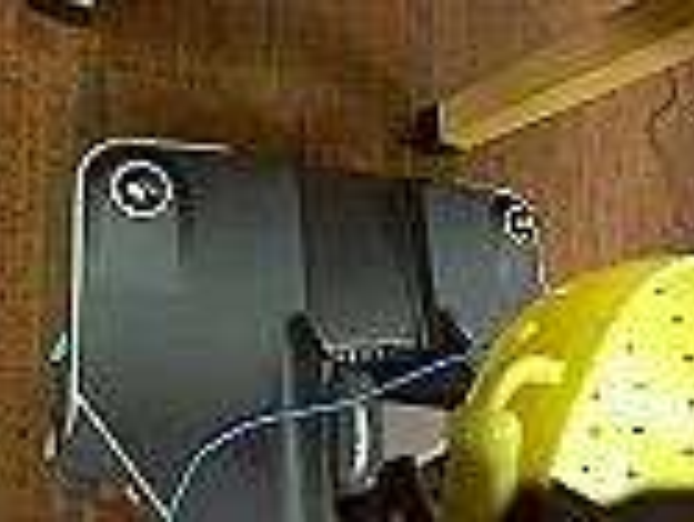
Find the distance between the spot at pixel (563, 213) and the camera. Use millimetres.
Maybe 1273 millimetres.

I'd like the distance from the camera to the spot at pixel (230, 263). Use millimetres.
Maybe 525 millimetres.

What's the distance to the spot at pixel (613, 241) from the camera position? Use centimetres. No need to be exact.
138 centimetres or so.

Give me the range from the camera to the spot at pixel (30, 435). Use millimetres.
I'd say 677 millimetres.

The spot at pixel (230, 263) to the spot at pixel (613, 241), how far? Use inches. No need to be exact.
That's roughly 48 inches.

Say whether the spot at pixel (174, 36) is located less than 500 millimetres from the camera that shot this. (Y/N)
N.

